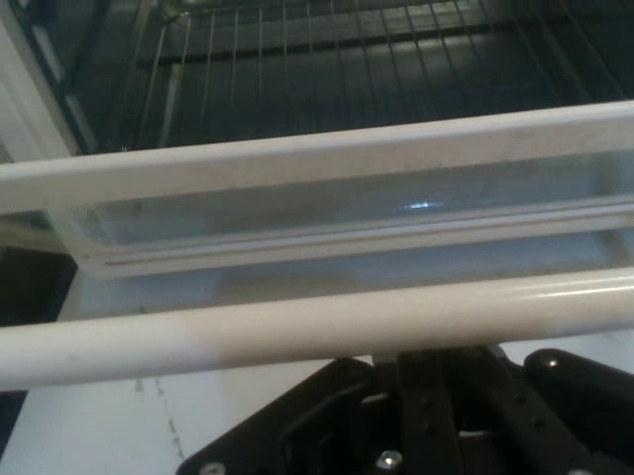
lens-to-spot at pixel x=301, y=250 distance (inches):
15.1
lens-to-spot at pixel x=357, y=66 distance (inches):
21.4
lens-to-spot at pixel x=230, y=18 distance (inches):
22.6
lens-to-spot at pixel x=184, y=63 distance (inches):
21.9
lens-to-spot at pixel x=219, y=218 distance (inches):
14.8
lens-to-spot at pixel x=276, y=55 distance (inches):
21.9
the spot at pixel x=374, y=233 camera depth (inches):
15.0
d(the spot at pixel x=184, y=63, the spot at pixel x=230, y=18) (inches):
2.6
